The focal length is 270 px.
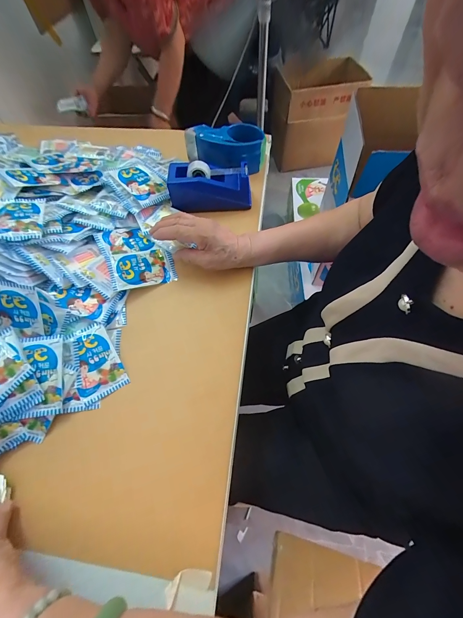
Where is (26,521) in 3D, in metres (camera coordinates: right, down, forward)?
(-0.237, 0.245, 0.306)

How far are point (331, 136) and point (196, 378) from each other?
1.432m

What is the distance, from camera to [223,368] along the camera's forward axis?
41.5cm

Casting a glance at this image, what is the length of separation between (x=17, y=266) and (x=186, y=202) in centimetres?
28.6

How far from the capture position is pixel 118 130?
2.184 feet

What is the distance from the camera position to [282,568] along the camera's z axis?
0.398 meters

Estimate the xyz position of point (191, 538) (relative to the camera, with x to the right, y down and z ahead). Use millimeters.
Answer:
(-45, 257, 298)

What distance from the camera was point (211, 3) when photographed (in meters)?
0.747

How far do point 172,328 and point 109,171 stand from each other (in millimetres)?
310

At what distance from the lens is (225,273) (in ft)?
1.467

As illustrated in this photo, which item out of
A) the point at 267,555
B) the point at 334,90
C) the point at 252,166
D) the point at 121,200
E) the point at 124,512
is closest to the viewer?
the point at 124,512

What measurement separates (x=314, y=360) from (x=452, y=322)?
8.22 inches

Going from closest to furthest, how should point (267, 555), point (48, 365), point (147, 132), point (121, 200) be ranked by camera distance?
point (48, 365)
point (121, 200)
point (147, 132)
point (267, 555)

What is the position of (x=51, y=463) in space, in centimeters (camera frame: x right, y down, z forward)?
(-22.9, 19.7, 33.7)

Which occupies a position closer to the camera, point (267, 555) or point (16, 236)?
point (16, 236)

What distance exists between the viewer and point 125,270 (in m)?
0.429

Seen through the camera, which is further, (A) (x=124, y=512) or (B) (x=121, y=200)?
(B) (x=121, y=200)

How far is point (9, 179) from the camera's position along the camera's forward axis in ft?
1.389

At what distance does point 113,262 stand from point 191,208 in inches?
7.13

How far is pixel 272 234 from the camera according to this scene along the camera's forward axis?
44.0 cm

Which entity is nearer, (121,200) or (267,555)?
(121,200)

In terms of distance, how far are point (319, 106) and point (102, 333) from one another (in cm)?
141.0

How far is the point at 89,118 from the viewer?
102.9 cm
